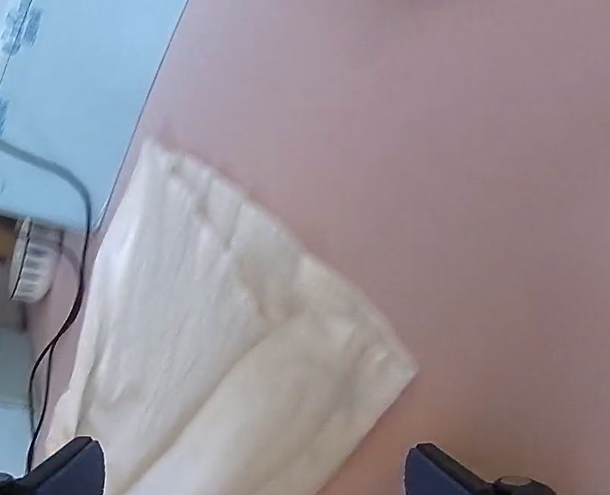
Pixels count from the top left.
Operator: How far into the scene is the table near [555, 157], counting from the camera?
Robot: 16.3 cm
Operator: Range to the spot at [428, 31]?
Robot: 22.6 cm
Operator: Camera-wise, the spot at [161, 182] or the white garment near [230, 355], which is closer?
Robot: the white garment near [230, 355]
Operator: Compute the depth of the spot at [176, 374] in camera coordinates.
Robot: 32.1 cm
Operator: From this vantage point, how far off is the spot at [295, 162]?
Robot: 28.2 cm
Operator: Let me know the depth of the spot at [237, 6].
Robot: 40.6 cm
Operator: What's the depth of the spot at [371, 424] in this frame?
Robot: 19.5 cm
